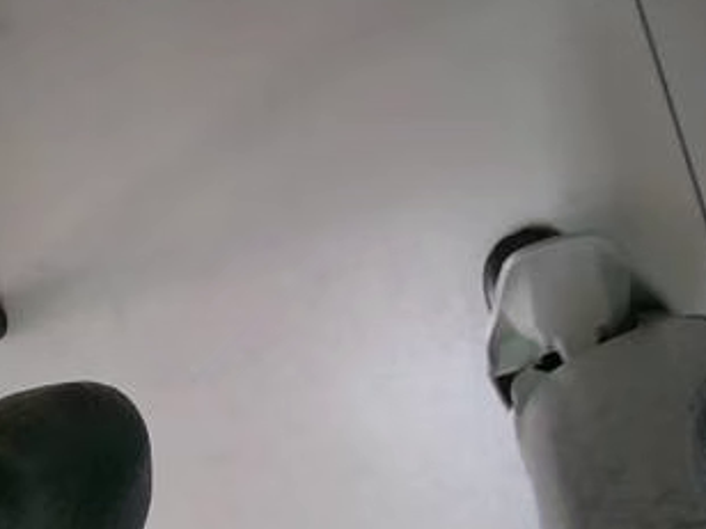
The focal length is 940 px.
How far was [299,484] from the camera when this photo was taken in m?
0.614

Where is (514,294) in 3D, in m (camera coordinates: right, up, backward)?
(0.056, -0.011, -0.325)

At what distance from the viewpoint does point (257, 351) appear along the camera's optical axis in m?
0.612

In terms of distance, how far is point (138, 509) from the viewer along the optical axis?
98mm

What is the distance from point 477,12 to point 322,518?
339 mm

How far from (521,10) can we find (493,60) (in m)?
0.032

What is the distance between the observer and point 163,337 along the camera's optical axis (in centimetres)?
62.3

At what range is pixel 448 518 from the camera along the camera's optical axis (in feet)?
1.957

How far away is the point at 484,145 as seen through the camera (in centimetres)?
56.9

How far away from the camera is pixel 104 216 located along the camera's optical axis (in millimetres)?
623

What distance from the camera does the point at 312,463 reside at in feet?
2.006

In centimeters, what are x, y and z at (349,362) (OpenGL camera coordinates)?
(-0.2, -6.5, -60.0)

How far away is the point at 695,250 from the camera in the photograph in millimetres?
551

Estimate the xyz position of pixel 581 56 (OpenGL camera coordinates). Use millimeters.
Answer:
(133, 121, -555)
